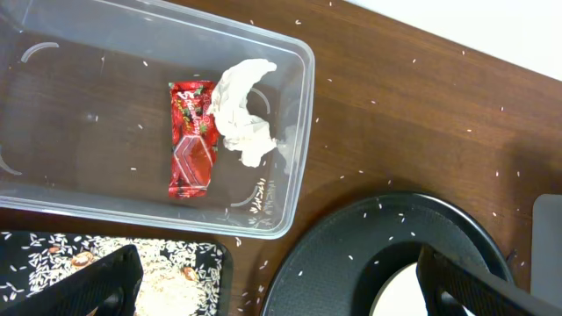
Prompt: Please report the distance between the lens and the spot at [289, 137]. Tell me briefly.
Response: The camera is 29.1 cm from the spot at [289, 137].

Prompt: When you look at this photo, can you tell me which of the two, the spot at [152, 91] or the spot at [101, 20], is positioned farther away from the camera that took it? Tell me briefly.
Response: I think the spot at [152, 91].

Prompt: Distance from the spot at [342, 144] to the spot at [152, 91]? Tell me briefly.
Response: I'd say 24.3 cm.

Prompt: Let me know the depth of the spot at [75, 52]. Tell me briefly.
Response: About 31.8 cm from the camera.

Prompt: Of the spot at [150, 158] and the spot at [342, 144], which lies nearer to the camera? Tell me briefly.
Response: That would be the spot at [150, 158].

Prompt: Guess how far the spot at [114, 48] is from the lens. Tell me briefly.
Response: Somewhere near 32.5 cm.

